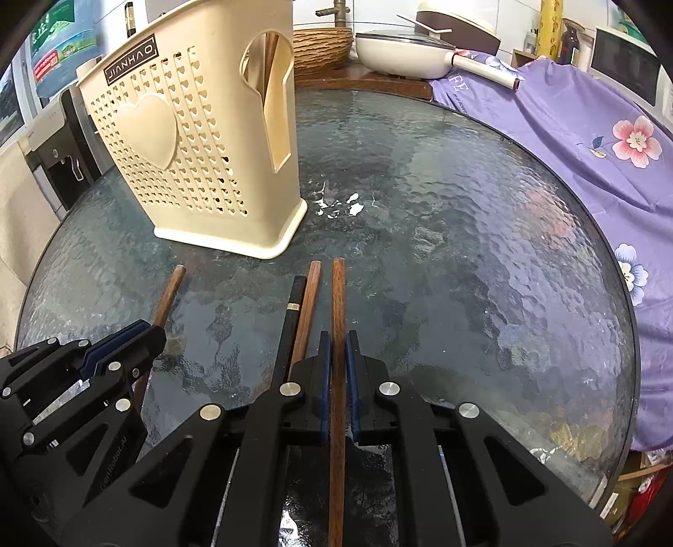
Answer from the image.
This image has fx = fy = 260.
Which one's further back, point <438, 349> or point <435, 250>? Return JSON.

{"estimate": "point <435, 250>"}

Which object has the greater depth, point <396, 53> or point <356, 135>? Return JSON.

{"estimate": "point <396, 53>"}

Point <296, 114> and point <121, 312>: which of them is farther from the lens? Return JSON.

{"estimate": "point <296, 114>"}

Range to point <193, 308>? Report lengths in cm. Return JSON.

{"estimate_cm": 14.7}

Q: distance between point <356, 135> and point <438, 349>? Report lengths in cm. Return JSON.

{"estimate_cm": 26.0}

